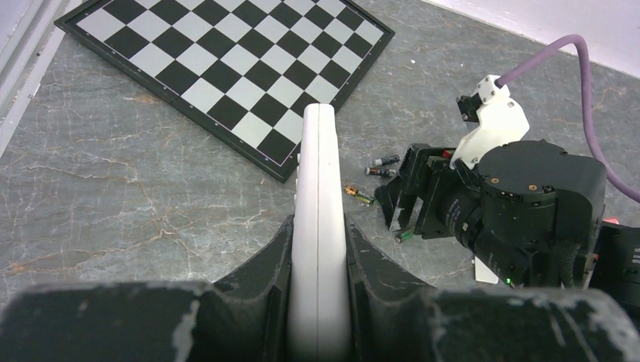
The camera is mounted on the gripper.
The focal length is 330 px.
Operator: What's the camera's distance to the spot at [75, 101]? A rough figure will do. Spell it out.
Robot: fourteen inches
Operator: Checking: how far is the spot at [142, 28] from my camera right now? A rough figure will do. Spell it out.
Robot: fifteen inches
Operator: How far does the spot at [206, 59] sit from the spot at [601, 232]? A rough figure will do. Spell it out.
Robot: seventeen inches
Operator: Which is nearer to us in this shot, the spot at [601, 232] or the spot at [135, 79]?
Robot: the spot at [601, 232]
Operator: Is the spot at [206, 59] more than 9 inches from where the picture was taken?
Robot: yep
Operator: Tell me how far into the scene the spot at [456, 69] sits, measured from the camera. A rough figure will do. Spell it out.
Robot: twenty-two inches
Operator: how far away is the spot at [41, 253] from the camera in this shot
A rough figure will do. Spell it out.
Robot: twelve inches
